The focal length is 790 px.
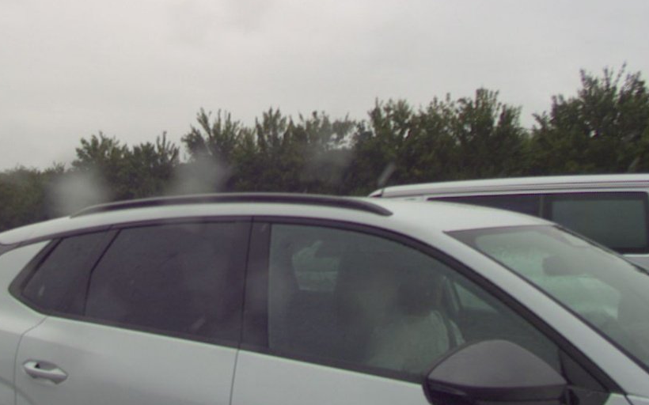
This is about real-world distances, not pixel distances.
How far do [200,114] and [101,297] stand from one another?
45.9m

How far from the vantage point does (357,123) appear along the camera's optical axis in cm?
4378

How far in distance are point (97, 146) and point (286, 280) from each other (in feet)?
175

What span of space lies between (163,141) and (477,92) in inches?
833

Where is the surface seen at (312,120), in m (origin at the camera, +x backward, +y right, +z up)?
(-46.39, -0.85, 4.56)

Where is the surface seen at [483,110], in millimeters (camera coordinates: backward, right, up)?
(-40324, 7291, 4259)

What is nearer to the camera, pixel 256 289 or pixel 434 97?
pixel 256 289

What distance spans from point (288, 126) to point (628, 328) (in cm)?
4448

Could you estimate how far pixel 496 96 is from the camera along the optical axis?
40943 millimetres

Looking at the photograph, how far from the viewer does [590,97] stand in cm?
3807

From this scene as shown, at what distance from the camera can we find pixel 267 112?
154 feet

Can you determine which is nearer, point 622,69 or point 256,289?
point 256,289

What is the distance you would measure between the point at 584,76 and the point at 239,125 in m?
19.4

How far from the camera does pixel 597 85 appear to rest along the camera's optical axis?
127 feet

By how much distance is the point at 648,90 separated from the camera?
1460 inches

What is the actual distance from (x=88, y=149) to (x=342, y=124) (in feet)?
62.7

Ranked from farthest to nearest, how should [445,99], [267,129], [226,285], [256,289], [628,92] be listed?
[267,129], [445,99], [628,92], [256,289], [226,285]

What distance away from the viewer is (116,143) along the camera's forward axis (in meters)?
53.0

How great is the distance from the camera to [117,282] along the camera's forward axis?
4038mm

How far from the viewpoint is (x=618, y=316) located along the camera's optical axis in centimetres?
328

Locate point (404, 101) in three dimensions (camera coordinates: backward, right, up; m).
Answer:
(-43.20, 3.90, 5.09)

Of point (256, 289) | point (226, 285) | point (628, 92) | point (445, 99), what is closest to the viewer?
point (226, 285)
